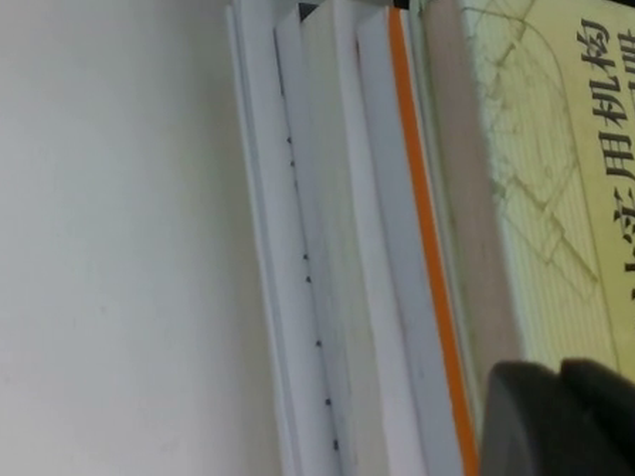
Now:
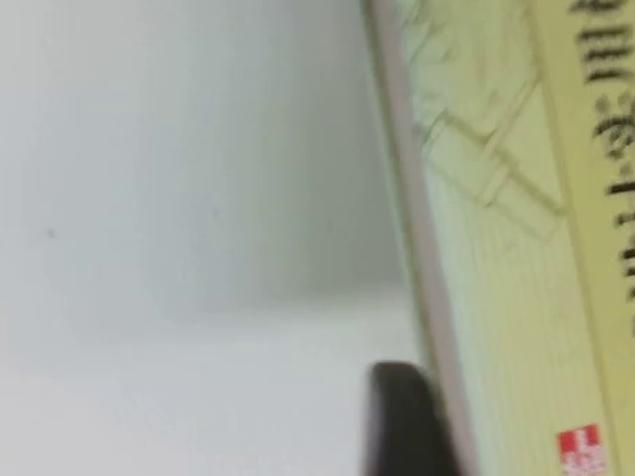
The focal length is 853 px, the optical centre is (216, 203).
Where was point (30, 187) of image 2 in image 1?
out of view
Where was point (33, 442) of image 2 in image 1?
out of view
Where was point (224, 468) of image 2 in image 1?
out of view
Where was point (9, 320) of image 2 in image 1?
out of view
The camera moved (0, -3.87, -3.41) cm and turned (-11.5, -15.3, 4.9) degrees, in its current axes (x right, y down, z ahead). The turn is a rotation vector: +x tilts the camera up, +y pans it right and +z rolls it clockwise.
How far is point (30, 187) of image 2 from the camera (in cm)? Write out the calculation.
Match in image 1: out of view, so can't triangulate
Estimated depth ≈ 32.4 cm
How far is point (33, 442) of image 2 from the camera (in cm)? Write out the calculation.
Match in image 1: out of view, so can't triangulate
Estimated depth ≈ 31.3 cm
